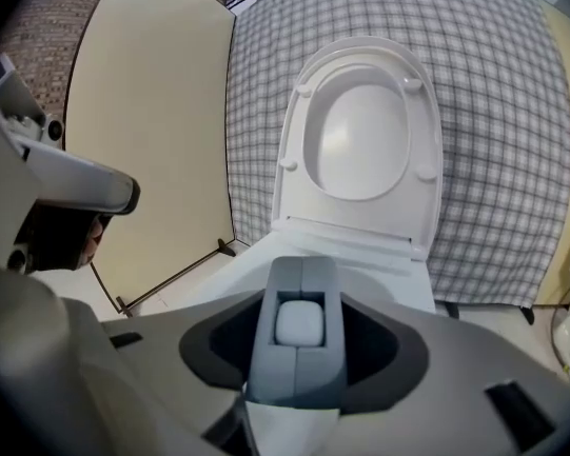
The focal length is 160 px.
depth from camera for the raised lid at pixel x=364, y=125
Roughly is fine.
=> Around 0.30 meters
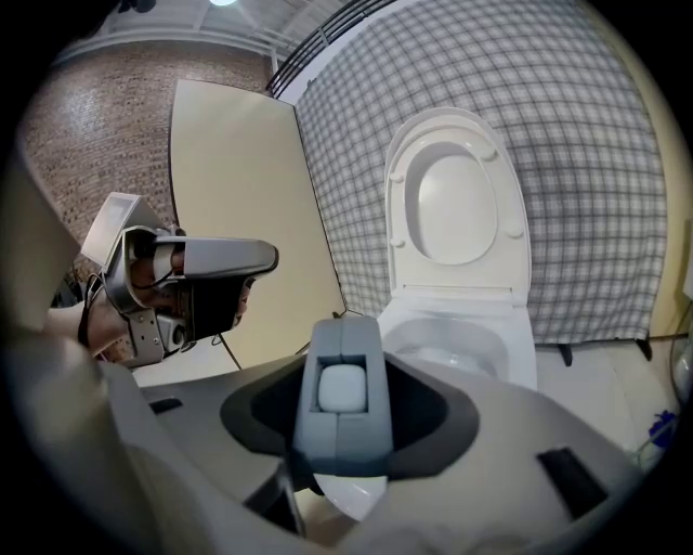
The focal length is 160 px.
depth from camera for the spot at x=279, y=353
Roughly is fine.
=> Around 0.90 meters
